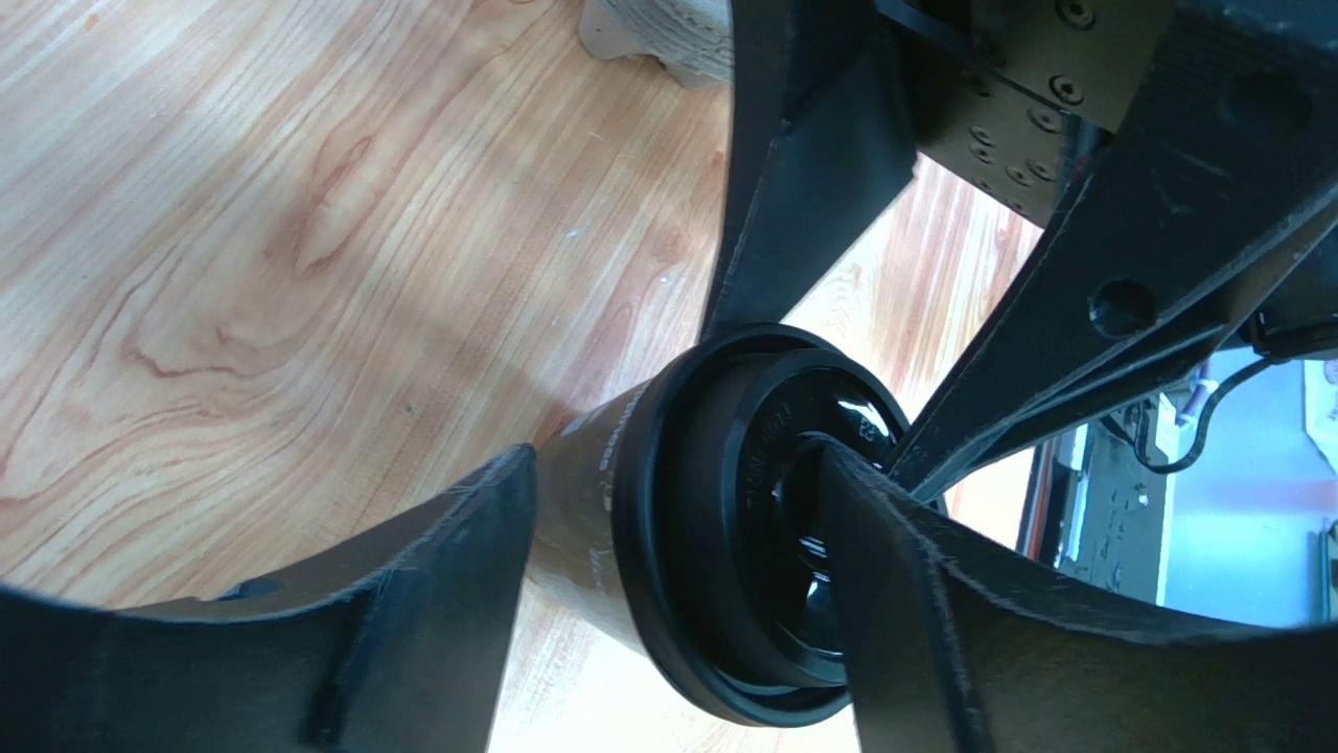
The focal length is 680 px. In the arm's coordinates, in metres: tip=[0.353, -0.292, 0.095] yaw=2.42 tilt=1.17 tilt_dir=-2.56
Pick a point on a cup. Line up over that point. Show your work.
Cup: at (628, 502)
Where the gripper would land: (675, 469)
Gap right in the image ≈ -0.016 m
Gap up in the image ≈ -0.007 m
Image right, in the arm's axes = (cos(yaw), sin(yaw)) = (cos(2.42), sin(2.42)) = (-0.751, 0.661)
Image up, in the arm's axes = (-sin(yaw), cos(yaw)) = (-0.661, -0.751)
Move = gap right × image right + gap up × image up = -0.016 × (-0.751, 0.661) + (-0.007) × (-0.661, -0.751) = (0.017, -0.005) m
Target = tip + move = (0.353, -0.292) + (0.017, -0.005) = (0.370, -0.297) m
Length of the move = √(0.017² + (-0.005)²) = 0.018 m
Lined up to begin with (within 0.02 m)? 0.018 < 0.02, so yes
